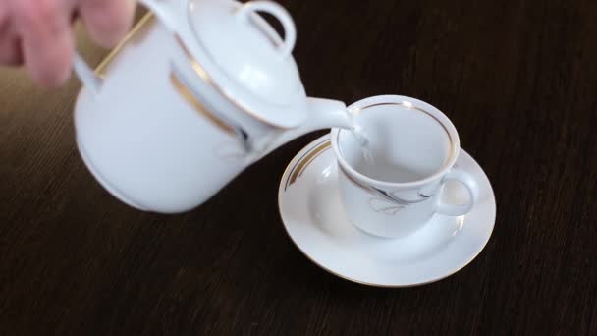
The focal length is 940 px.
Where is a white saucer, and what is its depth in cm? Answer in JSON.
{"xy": [368, 251], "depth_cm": 61.3}
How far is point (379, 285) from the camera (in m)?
0.58
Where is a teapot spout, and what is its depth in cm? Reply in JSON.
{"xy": [317, 120], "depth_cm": 53.9}
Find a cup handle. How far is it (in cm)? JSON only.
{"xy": [469, 188], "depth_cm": 59.7}
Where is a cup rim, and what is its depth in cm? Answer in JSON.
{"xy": [404, 104], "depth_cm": 61.8}
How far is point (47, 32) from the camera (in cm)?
47.1
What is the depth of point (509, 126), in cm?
68.0
